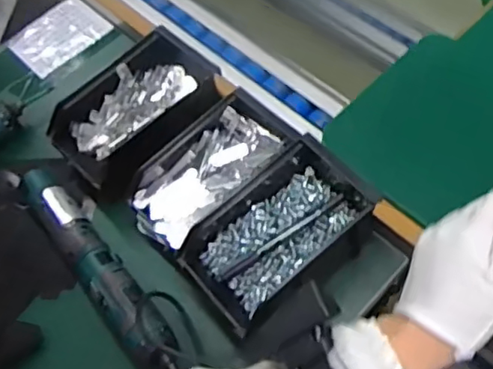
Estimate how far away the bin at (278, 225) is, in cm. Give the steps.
Edges: (208, 297), (353, 175)
Physical size ~ 17.8 cm
Apparent size = sqrt((353 - 208)**2 + (297 - 175)**2) = 189 px
Focal length ~ 590 px
Depth = focal length * physical size / apparent size = 590 * 17.8 / 189 = 55.6 cm
